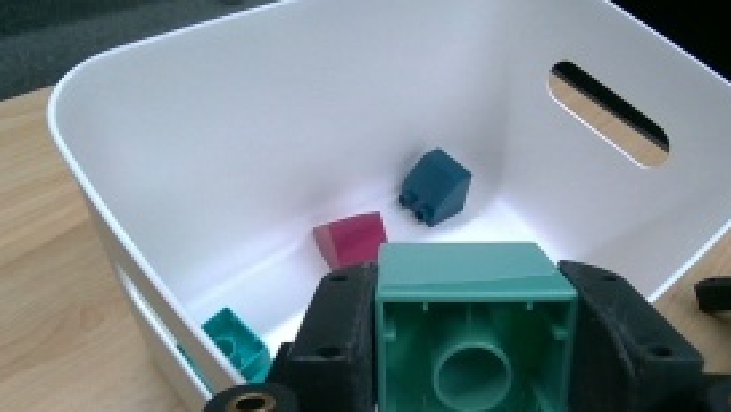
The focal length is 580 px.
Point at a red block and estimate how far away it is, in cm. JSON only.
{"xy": [352, 236], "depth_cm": 32.1}
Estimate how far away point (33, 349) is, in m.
0.282
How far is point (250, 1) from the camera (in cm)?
164.9
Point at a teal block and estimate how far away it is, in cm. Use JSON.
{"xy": [475, 298], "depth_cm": 8.9}
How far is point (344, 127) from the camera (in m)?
0.314
